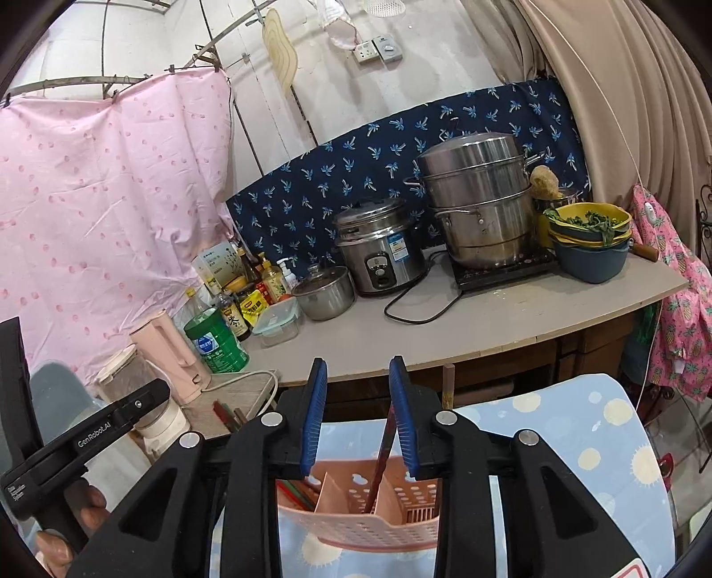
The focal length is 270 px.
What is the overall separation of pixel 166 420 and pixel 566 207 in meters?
1.132

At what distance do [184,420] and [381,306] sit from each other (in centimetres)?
59.9

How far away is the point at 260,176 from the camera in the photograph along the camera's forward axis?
1093 millimetres

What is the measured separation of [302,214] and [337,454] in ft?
2.943

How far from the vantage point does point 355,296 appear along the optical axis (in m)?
0.899

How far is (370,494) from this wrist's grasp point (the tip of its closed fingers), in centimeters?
19.5

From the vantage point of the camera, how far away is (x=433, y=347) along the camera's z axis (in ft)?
1.743

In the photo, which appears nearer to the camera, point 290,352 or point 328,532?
point 328,532

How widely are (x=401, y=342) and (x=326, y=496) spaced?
0.394m

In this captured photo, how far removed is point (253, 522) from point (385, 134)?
1.007 m

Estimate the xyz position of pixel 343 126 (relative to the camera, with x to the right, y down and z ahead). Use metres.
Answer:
(-0.056, -0.682, 0.939)

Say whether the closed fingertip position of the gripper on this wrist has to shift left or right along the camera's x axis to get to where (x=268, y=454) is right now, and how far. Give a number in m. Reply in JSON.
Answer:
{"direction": "left", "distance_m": 0.026}

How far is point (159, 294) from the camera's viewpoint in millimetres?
725

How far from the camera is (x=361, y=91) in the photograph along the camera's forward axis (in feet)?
2.812

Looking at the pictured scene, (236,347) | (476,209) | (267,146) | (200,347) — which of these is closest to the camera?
(476,209)

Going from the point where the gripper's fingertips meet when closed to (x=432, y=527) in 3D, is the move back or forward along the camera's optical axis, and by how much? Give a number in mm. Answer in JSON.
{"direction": "forward", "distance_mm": 65}

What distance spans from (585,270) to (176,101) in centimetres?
145.1

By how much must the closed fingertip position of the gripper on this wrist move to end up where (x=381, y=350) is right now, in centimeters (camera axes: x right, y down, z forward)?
(5.0, 7.5, 46.1)

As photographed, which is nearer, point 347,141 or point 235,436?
point 235,436

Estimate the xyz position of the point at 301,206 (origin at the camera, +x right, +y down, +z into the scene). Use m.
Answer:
(-0.221, -0.363, 1.034)

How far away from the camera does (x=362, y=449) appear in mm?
408

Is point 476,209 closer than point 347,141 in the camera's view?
Yes

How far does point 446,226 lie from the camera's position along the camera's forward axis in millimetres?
657

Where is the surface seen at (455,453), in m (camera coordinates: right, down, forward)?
(0.026, 0.041, 0.061)

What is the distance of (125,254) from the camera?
599 mm

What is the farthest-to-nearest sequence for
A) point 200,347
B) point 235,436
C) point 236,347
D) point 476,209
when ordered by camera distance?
point 236,347
point 200,347
point 476,209
point 235,436

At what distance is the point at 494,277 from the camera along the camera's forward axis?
614 mm
